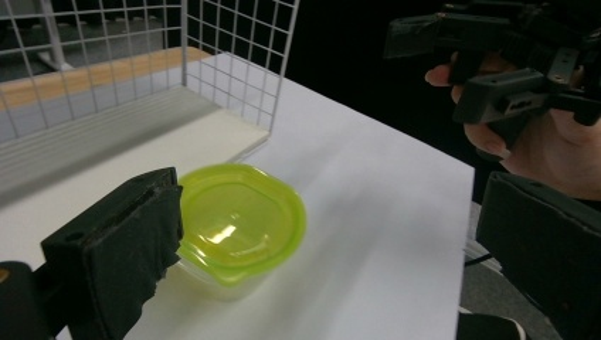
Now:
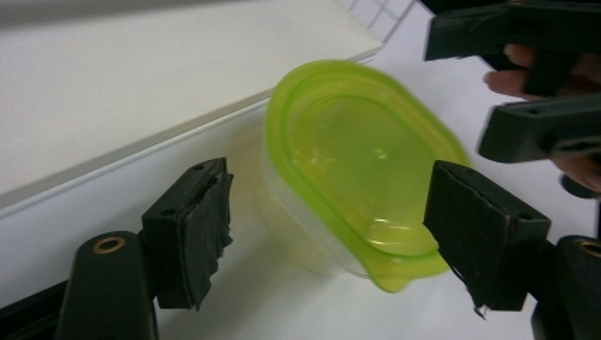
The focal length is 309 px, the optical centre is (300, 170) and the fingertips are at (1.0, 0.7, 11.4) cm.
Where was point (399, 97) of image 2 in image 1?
[251, 174]
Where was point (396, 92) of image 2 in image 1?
[248, 172]
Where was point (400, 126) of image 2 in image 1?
[256, 192]
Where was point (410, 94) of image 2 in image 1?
[258, 170]
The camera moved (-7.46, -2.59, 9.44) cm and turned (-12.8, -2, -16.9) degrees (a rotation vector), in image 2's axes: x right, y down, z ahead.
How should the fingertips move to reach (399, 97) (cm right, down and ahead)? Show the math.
Match in image 1: (251, 174)
Lens distortion: small
Without the rotation = (251, 174) rotated by (12.8, 2, 16.9) degrees = (272, 92)
Shift in x = 272 − 399 = -127 px
Pixels from centre = 272 − 300 = -28 px
Depth = (focal length × move right − pixels from centre × move ahead) / shift = (309 × (-7.46) − (-28) × 9.44) / (-127) = (-2305.14 − (-264.32)) / (-127) = -2040.82 / (-127) = 16.1 cm
Right of the camera = (x − centre x) × depth / focal length = (399 − 300) × 16.1 / 309 = 5.2 cm
Down from the camera = (y − centre y) × depth / focal length = (97 − 170) × 16.1 / 309 = -3.8 cm
From the fingertips = (right, down, depth) − fingertips = (5.2, -3.8, 16.1) − (1.0, 0.7, 11.4) = (4.2, -4.5, 4.7) cm
Would the fingertips close on that exact spot? no
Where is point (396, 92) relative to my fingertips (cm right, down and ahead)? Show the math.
Match in image 1: (248, 172)
Lens distortion: small
Without the rotation = (248, 172) rotated by (12.8, 2, 16.9) degrees = (270, 89)
Shift in x = 270 − 396 = -126 px
Pixels from centre = 270 − 300 = -30 px
Depth = (focal length × move right − pixels from centre × move ahead) / shift = (309 × (-7.46) − (-30) × 9.44) / (-126) = (-2305.14 − (-283.2)) / (-126) = -2021.94 / (-126) = 16.0 cm
Right of the camera = (x − centre x) × depth / focal length = (396 − 300) × 16.0 / 309 = 5.0 cm
Down from the camera = (y − centre y) × depth / focal length = (92 − 170) × 16.0 / 309 = -4.0 cm
From the fingertips = (right, down, depth) − fingertips = (5.0, -4.0, 16.0) − (1.0, 0.7, 11.4) = (4.0, -4.7, 4.6) cm
Would the fingertips close on that exact spot? no
